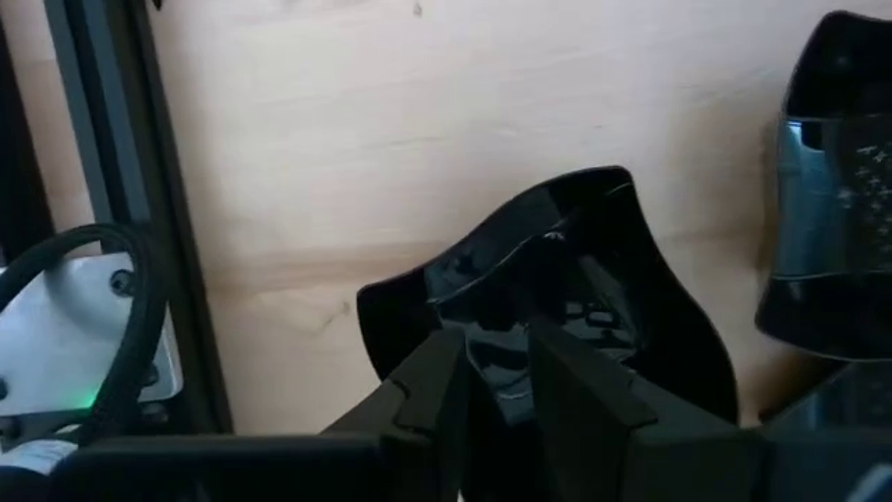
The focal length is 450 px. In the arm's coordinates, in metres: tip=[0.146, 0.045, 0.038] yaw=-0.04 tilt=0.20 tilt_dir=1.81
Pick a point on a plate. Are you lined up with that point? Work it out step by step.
Plate: pixel (503, 347)
Going straight down, the gripper lands at: (489, 309)
Offset right in the image ≈ 0.004 m
Offset up in the image ≈ -0.012 m
Image right, in the arm's axes = (cos(yaw), sin(yaw)) = (cos(-0.04), sin(-0.04)) = (0.999, -0.040)
Image up, in the arm's axes = (-sin(yaw), cos(yaw)) = (0.040, 0.999)
Move = offset right × image right + offset up × image up = 0.004 × (0.999, -0.040) + (-0.012) × (0.040, 0.999) = (0.004, -0.012) m
Goal = tip + move = (0.146, 0.045) + (0.004, -0.012) = (0.150, 0.033) m
Length of the move = √(0.004² + (-0.012)²) = 0.013 m
Lined up (within 0.02 m)? 0.013 < 0.02, so yes
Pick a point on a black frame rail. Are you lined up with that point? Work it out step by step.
Black frame rail: pixel (126, 209)
Going straight down, the gripper lands at: (489, 309)
Offset right in the image ≈ -0.117 m
Offset up in the image ≈ 0.028 m
Image right, in the arm's axes = (cos(yaw), sin(yaw)) = (cos(-0.04), sin(-0.04)) = (0.999, -0.040)
Image up, in the arm's axes = (-sin(yaw), cos(yaw)) = (0.040, 0.999)
Move = offset right × image right + offset up × image up = -0.117 × (0.999, -0.040) + 0.028 × (0.040, 0.999) = (-0.116, 0.033) m
Goal = tip + move = (0.146, 0.045) + (-0.116, 0.033) = (0.030, 0.078) m
Length of the move = √((-0.116)² + 0.033²) = 0.121 m
Lined up (within 0.02 m)? 0.121 ≥ 0.02, so no
